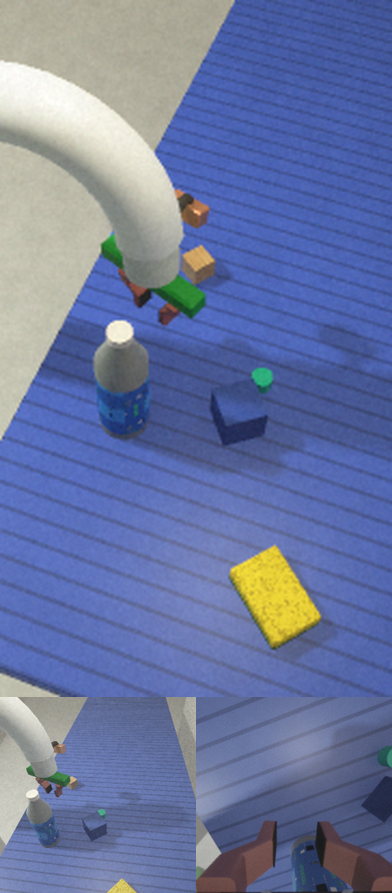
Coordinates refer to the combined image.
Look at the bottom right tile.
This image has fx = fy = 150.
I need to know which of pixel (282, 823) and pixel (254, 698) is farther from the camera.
pixel (282, 823)
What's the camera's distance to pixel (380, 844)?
approx. 26.3 cm
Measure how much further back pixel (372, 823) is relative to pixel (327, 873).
approx. 7.8 cm
